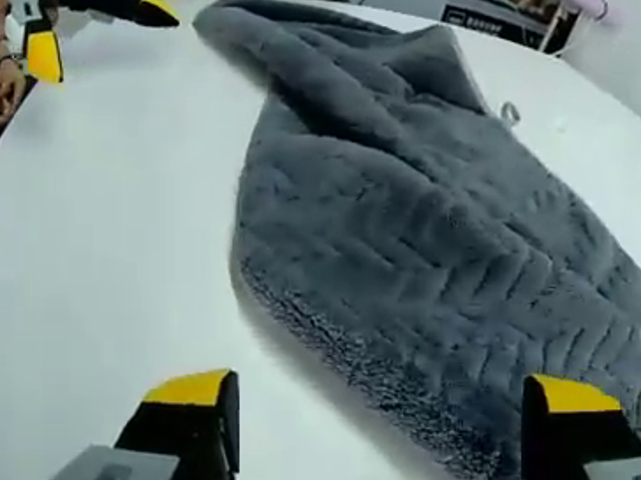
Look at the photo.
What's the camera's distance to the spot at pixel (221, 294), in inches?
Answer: 6.6
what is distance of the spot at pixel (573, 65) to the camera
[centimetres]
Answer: 212.6
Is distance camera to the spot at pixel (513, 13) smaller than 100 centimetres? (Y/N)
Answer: N
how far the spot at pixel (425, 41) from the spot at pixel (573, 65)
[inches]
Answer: 109.4
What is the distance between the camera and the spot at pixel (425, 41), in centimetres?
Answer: 32.7
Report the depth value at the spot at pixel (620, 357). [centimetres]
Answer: 15.0
